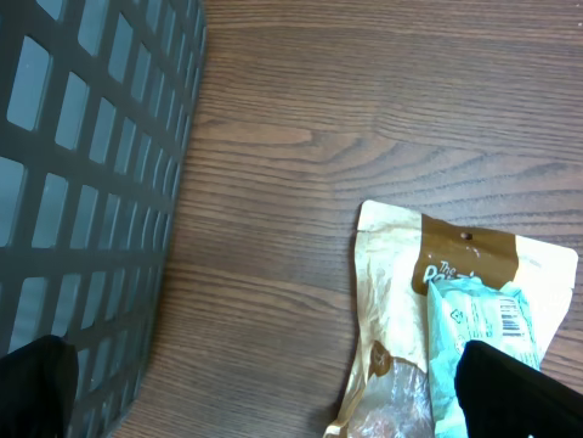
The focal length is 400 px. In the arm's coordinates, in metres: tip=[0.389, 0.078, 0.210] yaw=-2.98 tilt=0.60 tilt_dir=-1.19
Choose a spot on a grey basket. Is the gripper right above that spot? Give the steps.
Grey basket: pixel (34, 95)
Where the gripper would land: (296, 298)
Gap right in the image ≈ -0.070 m
Gap up in the image ≈ 0.073 m
Image right, in the arm's axes = (cos(yaw), sin(yaw)) = (cos(-2.98), sin(-2.98)) = (-0.987, -0.161)
Image up, in the arm's axes = (-sin(yaw), cos(yaw)) = (0.161, -0.987)
Move = gap right × image right + gap up × image up = -0.070 × (-0.987, -0.161) + 0.073 × (0.161, -0.987) = (0.081, -0.061) m
Goal = tip + move = (0.389, 0.078) + (0.081, -0.061) = (0.470, 0.017) m
Distance to move = √(0.081² + (-0.061)²) = 0.101 m
Lined up (within 0.02 m)? 0.101 ≥ 0.02, so no
